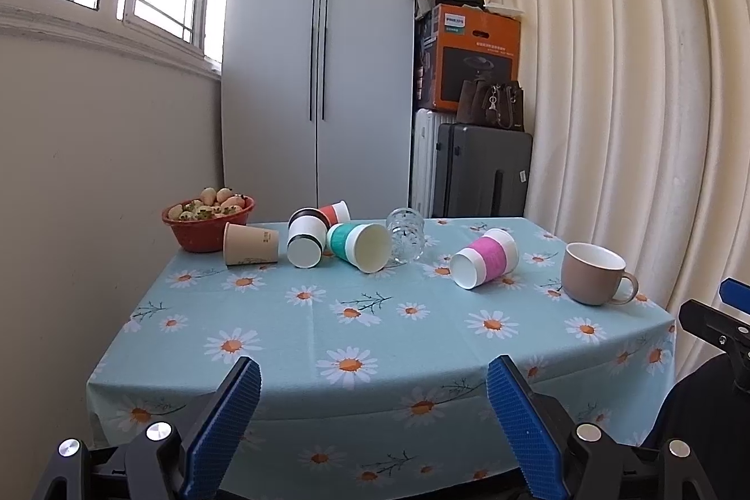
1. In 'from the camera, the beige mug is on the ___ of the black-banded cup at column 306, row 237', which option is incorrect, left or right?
left
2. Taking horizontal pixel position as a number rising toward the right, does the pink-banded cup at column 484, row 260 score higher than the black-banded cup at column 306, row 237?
yes
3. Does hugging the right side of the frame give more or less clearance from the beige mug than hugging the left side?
less
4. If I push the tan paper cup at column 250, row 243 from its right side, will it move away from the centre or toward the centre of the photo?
away from the centre
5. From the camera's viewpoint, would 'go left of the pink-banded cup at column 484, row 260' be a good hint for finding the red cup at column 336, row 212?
yes
